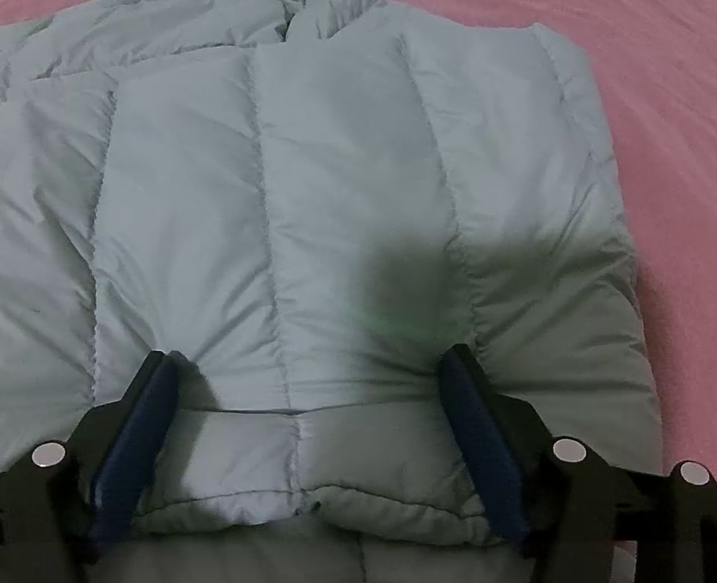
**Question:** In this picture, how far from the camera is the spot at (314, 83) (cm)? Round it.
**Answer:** Looking through the camera, the spot at (314, 83) is about 15 cm away.

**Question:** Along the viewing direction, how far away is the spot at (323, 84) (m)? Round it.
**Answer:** The camera sees the spot at (323, 84) at a depth of 0.15 m.

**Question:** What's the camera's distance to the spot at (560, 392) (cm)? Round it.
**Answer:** From the viewpoint of this photo, the spot at (560, 392) is 11 cm away.

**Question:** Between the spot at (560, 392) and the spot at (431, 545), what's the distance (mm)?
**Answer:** The actual distance between the spot at (560, 392) and the spot at (431, 545) is close to 48 mm.

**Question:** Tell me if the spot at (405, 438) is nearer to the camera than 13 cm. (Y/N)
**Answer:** Y

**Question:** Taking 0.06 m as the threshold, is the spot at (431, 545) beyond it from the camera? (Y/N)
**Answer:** Y

